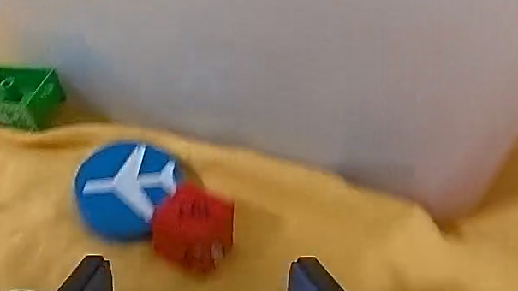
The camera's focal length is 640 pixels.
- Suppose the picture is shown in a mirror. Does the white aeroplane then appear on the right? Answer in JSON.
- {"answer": "yes"}
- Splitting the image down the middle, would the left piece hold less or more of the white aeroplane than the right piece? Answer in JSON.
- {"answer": "more"}
